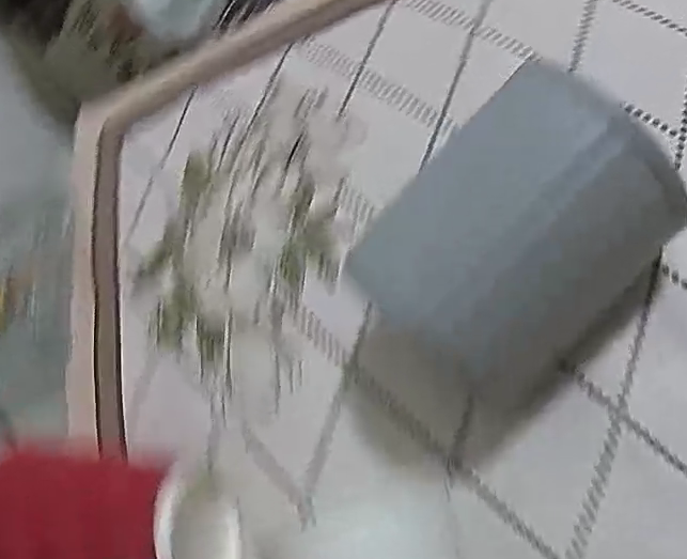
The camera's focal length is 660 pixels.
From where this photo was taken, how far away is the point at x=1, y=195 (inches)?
About 27.6in
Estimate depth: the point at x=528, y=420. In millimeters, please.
About 243mm
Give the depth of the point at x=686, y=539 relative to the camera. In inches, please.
About 7.8in
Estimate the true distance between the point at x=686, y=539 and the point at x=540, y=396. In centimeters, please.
About 8.0cm
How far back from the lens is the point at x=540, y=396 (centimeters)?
About 24.5cm
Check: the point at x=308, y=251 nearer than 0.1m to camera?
No
